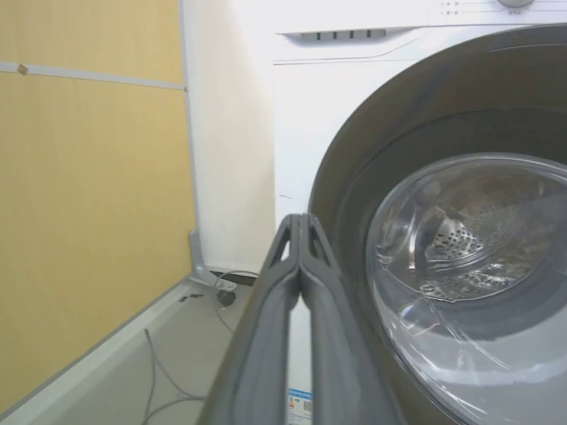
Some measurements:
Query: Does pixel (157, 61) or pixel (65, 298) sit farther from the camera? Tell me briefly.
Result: It's pixel (157, 61).
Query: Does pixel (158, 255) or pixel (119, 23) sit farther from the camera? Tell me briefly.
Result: It's pixel (158, 255).
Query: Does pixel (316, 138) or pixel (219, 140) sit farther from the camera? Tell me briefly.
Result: It's pixel (219, 140).
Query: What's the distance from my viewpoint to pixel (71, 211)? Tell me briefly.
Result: About 723 mm.
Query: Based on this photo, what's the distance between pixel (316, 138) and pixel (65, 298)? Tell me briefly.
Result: Estimated: 741 mm.
